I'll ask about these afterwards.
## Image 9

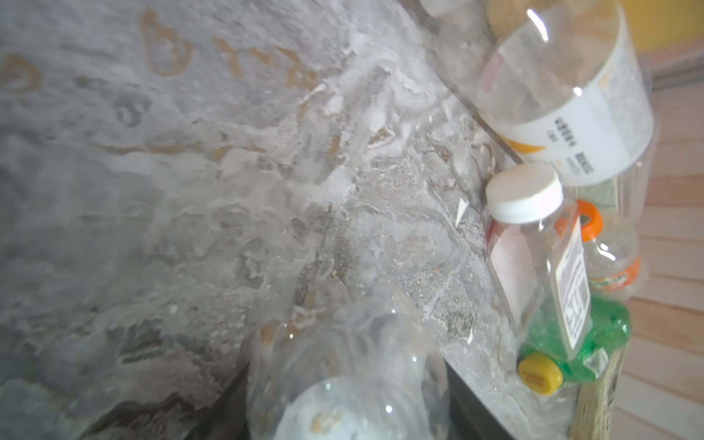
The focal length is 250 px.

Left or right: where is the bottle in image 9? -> Right
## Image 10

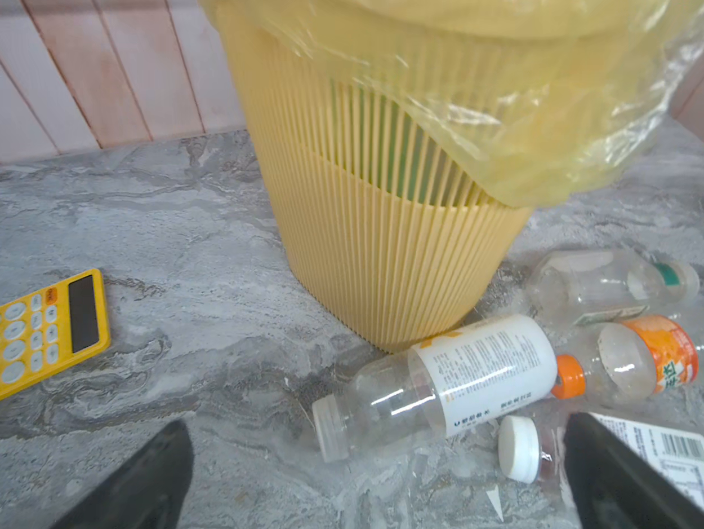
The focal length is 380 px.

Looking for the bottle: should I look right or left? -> Right
